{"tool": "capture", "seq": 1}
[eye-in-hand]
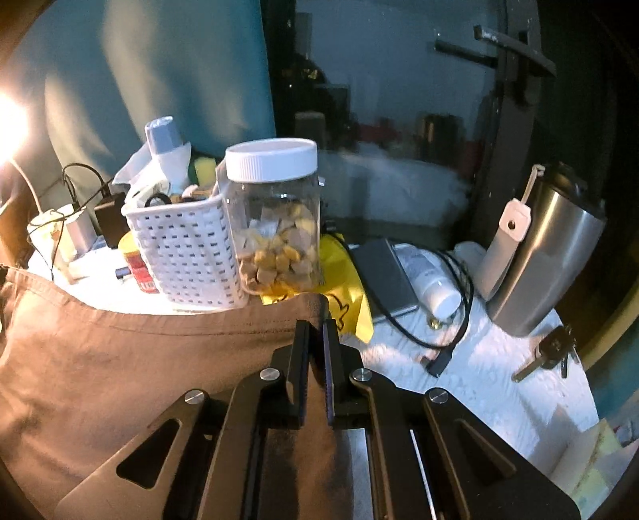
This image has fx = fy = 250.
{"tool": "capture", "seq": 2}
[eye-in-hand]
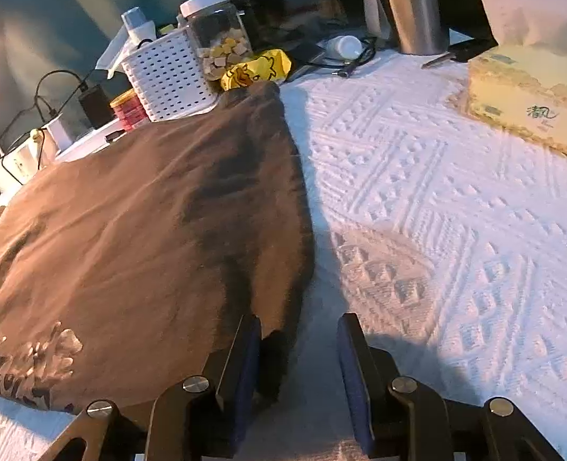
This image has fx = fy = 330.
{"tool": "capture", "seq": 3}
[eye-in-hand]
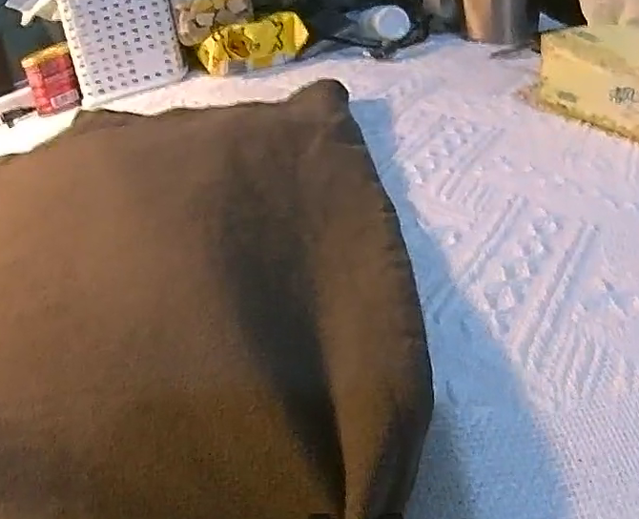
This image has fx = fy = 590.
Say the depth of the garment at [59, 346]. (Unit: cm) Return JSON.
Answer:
{"result_cm": 19.4}
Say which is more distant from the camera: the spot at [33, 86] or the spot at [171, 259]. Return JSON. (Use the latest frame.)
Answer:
{"result": "spot at [33, 86]"}
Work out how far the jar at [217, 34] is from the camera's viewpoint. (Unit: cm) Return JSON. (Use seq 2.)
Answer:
{"result_cm": 34.4}
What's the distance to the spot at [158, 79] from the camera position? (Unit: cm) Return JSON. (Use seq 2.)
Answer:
{"result_cm": 37.0}
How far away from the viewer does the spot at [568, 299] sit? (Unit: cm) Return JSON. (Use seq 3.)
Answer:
{"result_cm": 18.6}
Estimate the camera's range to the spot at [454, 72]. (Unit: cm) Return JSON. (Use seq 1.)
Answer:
{"result_cm": 20.8}
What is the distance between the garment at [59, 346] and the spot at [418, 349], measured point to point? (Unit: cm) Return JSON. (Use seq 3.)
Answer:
{"result_cm": 12.4}
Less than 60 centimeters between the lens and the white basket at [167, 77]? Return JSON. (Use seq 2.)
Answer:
{"result": true}
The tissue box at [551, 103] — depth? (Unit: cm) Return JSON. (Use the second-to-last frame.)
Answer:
{"result_cm": 13.6}
